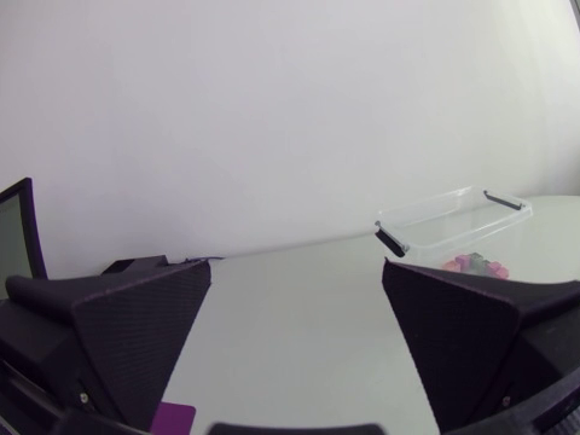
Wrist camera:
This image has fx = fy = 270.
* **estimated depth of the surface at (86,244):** 93.7 cm.
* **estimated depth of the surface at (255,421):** 31.9 cm.
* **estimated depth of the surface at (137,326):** 6.0 cm.
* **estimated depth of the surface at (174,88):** 72.6 cm.
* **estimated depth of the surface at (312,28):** 65.2 cm.
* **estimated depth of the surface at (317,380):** 37.9 cm.
